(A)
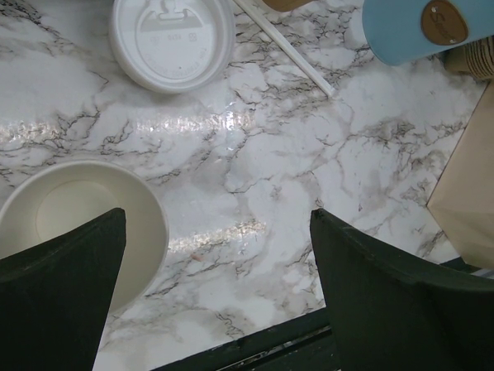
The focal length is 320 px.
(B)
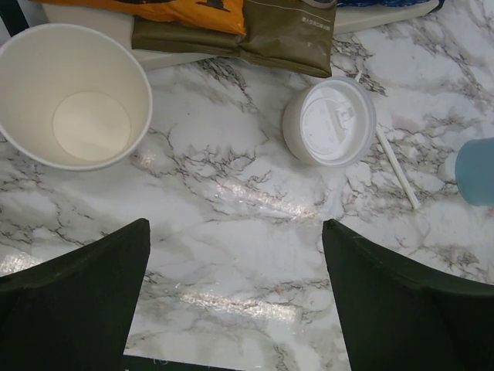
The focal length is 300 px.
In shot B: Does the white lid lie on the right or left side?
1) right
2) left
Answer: 1) right
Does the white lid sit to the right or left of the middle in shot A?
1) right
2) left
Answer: 2) left
